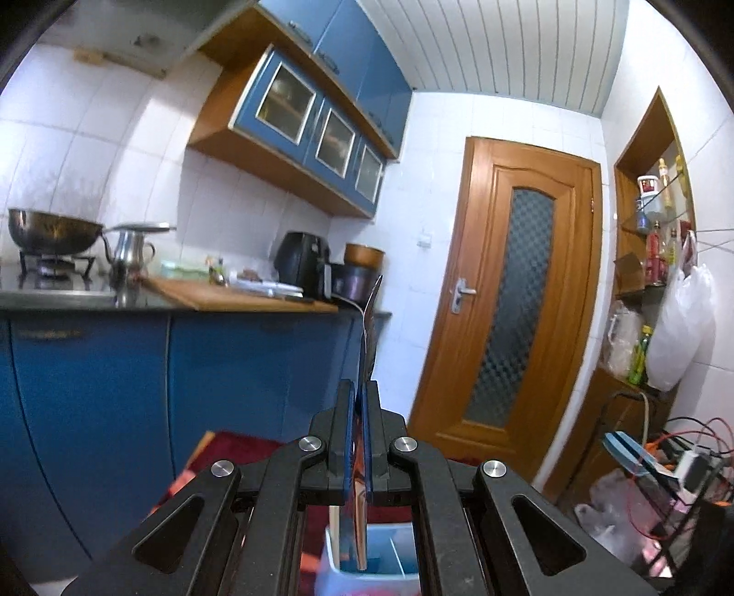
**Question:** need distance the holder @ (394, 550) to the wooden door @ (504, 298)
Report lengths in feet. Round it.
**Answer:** 4

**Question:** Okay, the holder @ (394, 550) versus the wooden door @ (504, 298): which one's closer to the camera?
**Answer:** holder

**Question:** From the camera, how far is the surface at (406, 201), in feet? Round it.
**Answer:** 5

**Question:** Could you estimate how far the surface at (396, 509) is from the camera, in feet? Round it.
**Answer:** 1

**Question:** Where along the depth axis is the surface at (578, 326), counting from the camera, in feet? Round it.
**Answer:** 4

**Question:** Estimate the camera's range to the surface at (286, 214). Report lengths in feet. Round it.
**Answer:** 5

